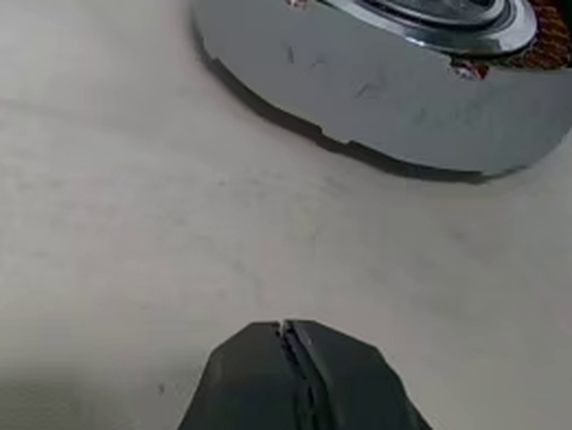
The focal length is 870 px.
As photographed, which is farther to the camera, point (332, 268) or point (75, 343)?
point (332, 268)

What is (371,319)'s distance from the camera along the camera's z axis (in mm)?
146

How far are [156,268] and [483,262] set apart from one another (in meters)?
0.064

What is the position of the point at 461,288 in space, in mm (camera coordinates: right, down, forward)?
(32, 14, 160)

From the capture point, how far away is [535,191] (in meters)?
0.191

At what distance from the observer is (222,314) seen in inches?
5.40

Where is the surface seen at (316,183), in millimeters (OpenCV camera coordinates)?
(6, -6, 172)

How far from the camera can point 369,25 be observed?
0.548 feet

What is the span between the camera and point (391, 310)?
150 millimetres

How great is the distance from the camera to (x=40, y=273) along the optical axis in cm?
13.3

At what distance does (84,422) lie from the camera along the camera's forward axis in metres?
0.114

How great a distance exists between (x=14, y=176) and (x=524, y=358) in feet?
0.307

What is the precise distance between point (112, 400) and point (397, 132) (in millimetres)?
85

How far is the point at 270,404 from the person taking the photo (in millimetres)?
77

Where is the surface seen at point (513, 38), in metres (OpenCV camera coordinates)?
(0.049, -0.038, 0.192)

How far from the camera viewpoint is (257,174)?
169 mm

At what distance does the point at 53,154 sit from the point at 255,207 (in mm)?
38

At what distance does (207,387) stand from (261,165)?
88 millimetres
